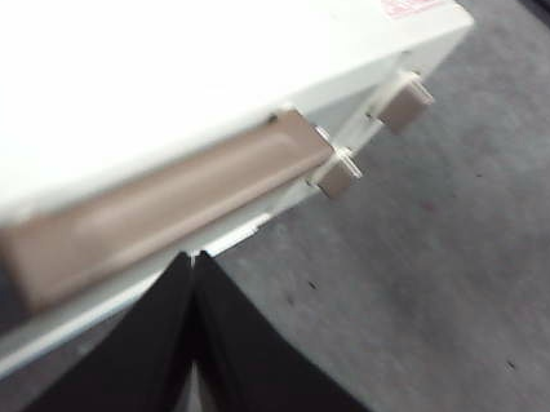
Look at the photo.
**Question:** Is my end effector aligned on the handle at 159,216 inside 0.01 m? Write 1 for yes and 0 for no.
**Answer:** 0

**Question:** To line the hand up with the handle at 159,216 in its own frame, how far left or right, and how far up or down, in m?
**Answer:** Left by 0.012 m / down by 0.024 m.

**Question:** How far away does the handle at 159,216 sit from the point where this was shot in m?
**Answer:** Approx. 0.193 m.

